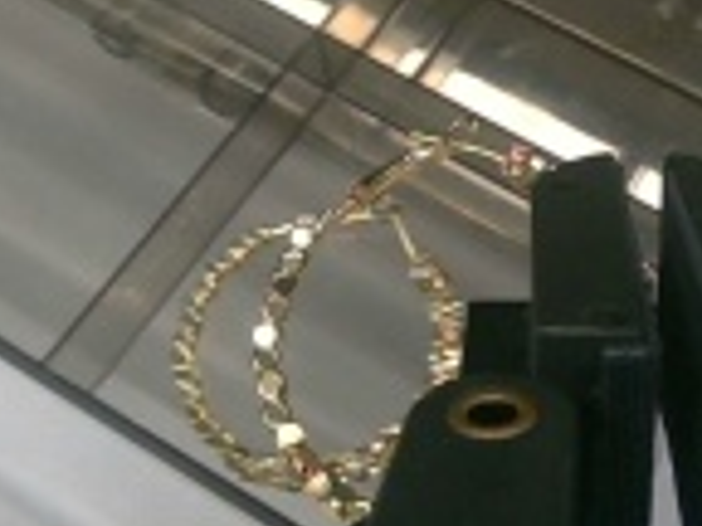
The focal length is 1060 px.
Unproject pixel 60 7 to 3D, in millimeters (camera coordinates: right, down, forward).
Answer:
(-61, -56, 237)

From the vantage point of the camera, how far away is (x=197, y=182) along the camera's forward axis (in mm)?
218

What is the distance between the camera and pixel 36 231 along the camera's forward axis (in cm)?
21.5

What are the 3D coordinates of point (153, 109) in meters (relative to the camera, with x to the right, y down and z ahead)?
(-0.040, -0.032, 0.226)

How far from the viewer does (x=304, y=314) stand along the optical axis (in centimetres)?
20.5

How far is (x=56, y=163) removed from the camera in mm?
222

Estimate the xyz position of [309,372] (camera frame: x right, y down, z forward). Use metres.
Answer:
(-0.007, 0.020, 0.200)

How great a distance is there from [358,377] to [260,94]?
60 millimetres

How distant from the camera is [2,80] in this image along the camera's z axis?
23.1 cm

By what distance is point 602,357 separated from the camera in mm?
74

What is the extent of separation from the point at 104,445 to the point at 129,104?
0.071 meters

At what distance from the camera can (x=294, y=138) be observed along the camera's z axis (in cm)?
22.1

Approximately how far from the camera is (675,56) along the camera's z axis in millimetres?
136

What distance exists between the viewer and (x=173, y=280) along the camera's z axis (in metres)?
0.209
